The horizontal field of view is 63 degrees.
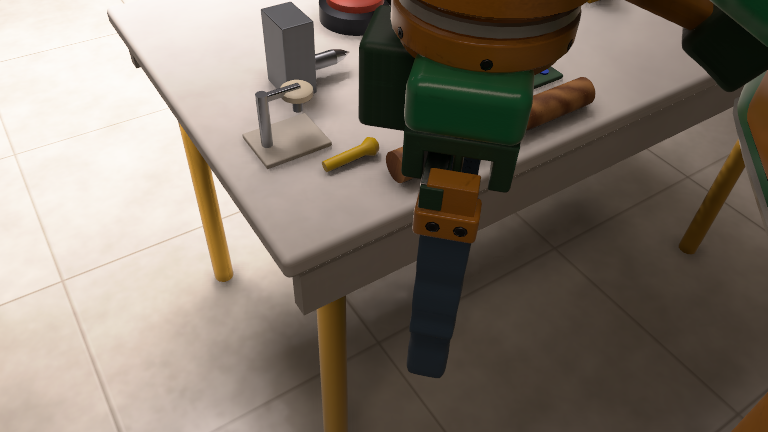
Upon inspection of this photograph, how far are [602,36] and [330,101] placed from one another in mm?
526

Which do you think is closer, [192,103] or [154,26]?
[192,103]

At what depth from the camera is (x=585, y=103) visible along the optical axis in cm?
94.0

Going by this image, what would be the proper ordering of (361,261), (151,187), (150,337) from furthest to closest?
(151,187) > (150,337) > (361,261)

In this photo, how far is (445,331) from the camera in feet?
0.837

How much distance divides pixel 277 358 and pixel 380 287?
1.091 feet

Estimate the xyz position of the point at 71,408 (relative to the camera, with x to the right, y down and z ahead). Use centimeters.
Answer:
(-69.6, 42.9, 139.2)

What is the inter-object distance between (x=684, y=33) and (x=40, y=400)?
1.558 metres

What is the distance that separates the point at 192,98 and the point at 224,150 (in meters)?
0.139

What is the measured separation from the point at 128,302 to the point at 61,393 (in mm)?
269

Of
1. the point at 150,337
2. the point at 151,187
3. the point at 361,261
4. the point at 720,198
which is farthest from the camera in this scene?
the point at 151,187

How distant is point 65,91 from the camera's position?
88.13 inches

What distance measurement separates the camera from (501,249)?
5.830 ft

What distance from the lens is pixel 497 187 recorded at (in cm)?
21.5

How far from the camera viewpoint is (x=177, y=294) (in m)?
1.624

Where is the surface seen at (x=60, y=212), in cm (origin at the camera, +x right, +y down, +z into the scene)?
(-94.0, -1.0, 181.6)

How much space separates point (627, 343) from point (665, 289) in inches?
9.17

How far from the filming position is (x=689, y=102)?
42.21 inches

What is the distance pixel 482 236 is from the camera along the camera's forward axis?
5.939 ft

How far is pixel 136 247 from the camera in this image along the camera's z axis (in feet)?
5.682

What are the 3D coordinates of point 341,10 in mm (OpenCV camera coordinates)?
(-73, -355, 1078)

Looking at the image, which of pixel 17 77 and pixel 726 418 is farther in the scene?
pixel 17 77

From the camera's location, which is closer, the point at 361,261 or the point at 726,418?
the point at 361,261
